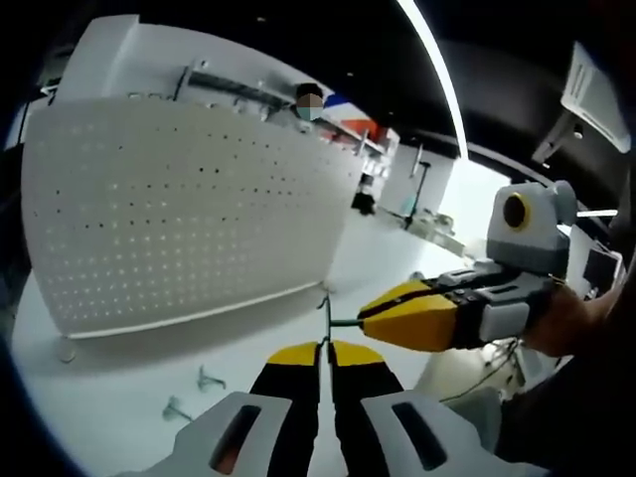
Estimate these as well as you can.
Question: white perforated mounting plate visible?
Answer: yes

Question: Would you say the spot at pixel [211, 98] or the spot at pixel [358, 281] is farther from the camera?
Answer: the spot at pixel [211, 98]

